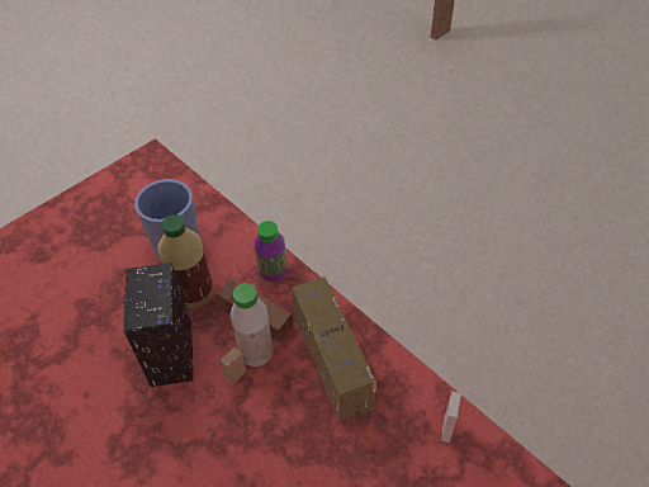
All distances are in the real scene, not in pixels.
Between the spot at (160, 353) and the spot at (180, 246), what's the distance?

around 5.8in

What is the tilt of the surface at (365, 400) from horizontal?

around 90 deg

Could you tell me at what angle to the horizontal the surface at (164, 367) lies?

around 90 deg

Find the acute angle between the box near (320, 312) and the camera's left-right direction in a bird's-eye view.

around 69 deg

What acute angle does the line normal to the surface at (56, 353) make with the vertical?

around 0 deg

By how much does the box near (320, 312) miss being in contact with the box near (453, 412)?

around 3.7in

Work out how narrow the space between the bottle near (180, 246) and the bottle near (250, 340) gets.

around 3.6in

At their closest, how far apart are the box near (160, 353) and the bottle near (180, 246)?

around 1.0in

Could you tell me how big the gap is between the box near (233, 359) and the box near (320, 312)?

around 3.7in

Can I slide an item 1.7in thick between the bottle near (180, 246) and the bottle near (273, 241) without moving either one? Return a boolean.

true

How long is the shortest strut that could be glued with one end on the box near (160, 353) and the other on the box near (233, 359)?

around 1.7in

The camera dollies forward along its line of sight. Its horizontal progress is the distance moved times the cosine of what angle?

around 51 deg

